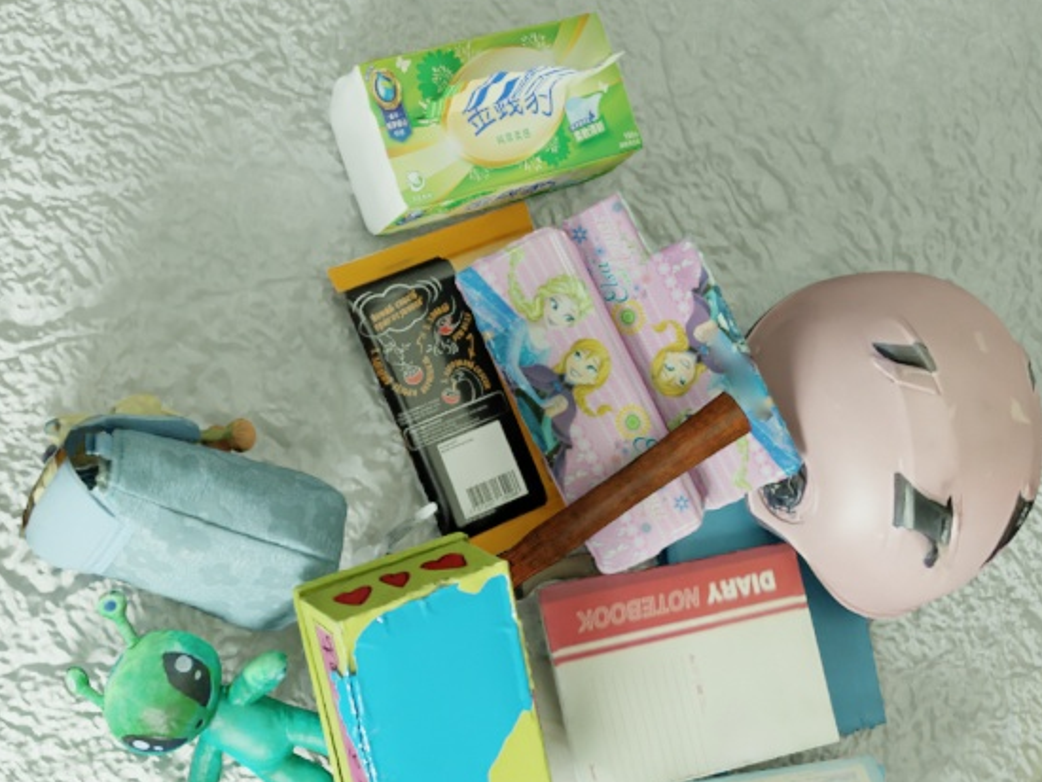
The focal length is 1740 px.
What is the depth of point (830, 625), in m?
1.258
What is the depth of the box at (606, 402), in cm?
117.1
